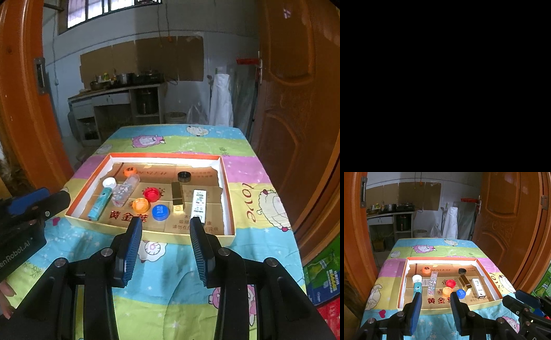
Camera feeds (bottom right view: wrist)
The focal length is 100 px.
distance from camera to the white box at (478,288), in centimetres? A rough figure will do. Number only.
31

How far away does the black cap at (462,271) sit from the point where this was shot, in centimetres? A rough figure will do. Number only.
37

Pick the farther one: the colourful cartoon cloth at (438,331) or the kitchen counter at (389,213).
kitchen counter

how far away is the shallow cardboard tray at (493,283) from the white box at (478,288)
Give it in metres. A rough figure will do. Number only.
0.06

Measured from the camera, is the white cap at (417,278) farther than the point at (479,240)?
No

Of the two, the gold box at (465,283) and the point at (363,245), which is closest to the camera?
point at (363,245)

